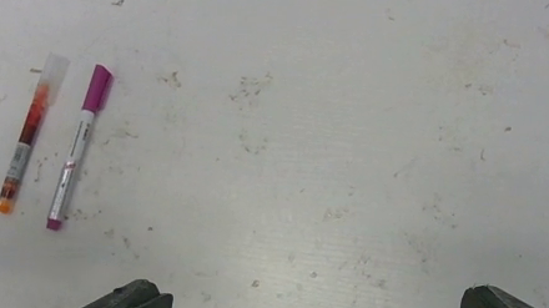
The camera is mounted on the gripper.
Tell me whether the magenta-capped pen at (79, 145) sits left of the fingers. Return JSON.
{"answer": true}
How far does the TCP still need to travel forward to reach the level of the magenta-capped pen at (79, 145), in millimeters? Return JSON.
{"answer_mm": 251}
